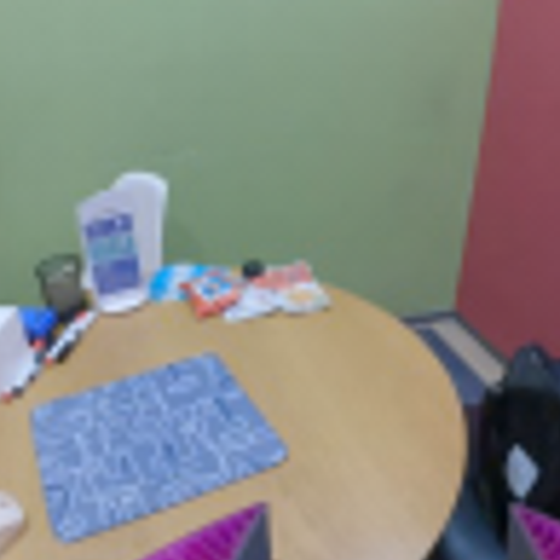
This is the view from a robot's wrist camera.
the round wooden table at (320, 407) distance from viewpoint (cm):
65
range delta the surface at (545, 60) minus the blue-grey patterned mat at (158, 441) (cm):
86
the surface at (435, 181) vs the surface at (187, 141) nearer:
surface at (187, 141)
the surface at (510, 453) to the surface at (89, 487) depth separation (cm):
21
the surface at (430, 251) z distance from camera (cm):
204
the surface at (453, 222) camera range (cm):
201
